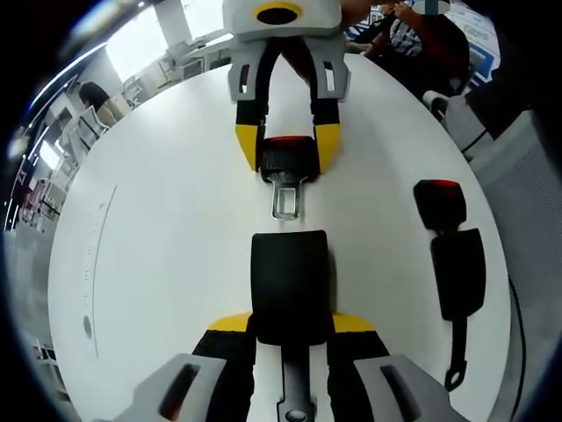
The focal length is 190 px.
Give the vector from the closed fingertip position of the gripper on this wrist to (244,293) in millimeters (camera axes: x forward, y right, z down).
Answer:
(19, -38, -5)

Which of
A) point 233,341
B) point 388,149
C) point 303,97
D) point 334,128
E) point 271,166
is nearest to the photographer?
point 233,341

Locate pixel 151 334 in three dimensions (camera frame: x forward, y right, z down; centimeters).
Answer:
(12.2, -13.7, 11.0)

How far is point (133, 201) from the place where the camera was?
19.0 cm

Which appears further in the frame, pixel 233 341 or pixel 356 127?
pixel 356 127

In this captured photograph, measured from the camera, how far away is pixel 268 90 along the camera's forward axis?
13.5cm

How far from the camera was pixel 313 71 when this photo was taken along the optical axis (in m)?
0.112

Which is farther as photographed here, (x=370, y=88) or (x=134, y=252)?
(x=370, y=88)

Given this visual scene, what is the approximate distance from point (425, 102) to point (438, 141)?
0.533 meters

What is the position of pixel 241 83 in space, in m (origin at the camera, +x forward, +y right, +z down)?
(0.120, -0.041, -0.119)

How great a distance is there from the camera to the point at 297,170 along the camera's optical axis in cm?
15.3

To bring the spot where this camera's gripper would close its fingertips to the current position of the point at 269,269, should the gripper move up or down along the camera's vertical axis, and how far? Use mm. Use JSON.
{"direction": "up", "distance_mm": 31}

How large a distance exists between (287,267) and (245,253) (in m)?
0.053

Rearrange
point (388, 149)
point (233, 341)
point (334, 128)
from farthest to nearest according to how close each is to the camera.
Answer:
point (388, 149)
point (334, 128)
point (233, 341)

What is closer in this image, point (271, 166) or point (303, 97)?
point (271, 166)

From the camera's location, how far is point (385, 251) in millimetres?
137

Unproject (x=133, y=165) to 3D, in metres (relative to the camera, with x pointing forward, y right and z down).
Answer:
(0.226, -0.270, -0.100)

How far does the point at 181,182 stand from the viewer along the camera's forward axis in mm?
189

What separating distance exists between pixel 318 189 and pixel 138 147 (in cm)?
35.4

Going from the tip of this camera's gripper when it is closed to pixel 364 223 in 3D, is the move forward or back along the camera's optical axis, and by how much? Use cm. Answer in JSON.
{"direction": "forward", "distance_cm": 3.2}

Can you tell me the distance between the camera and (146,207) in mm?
182

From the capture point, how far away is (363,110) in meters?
0.213

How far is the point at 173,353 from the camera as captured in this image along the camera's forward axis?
0.114 m

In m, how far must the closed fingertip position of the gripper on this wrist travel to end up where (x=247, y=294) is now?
0.041

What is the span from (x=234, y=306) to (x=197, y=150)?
194mm

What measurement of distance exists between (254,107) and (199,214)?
11.1 centimetres

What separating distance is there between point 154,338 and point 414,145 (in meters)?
0.363
